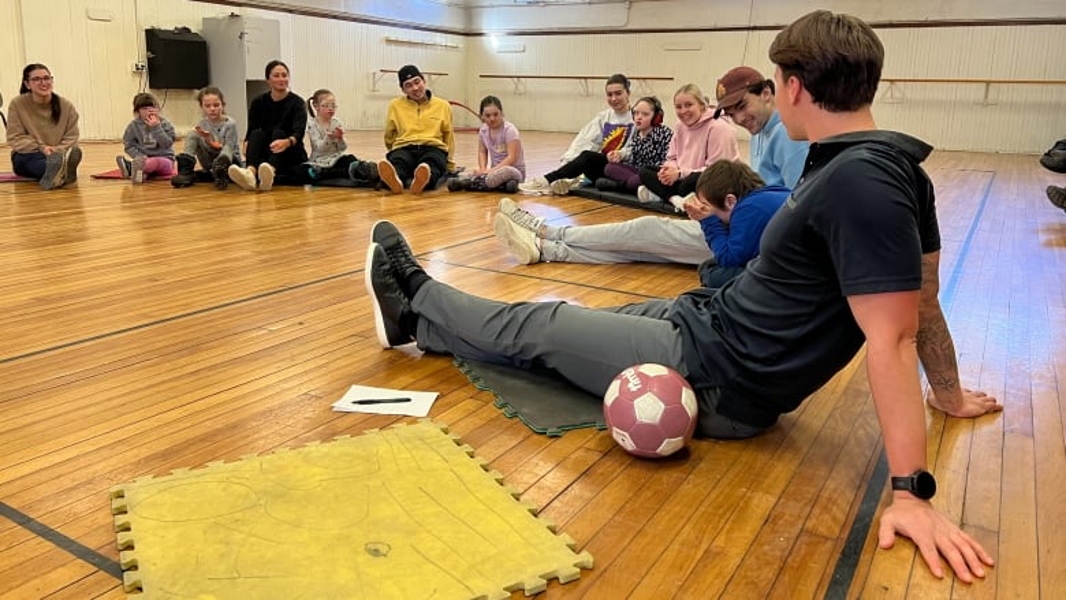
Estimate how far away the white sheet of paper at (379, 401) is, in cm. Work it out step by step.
Endpoints: (338, 399), (433, 405)
True size ≈ 27.4 cm
Size in pixels = √((433 − 338)² + (405 − 399)²) = 95 px
Focal length ≈ 800 px
Distance from the camera = focal length × true size ÷ size in pixels = 800 × 27.4 ÷ 95 = 230.7 cm
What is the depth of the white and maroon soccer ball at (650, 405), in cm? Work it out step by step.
Endpoints: (650, 363), (650, 458)
True size ≈ 23.3 cm
Size in pixels = 458 − 363 = 95 px
Distance from the camera = focal length × true size ÷ size in pixels = 800 × 23.3 ÷ 95 = 196.2 cm
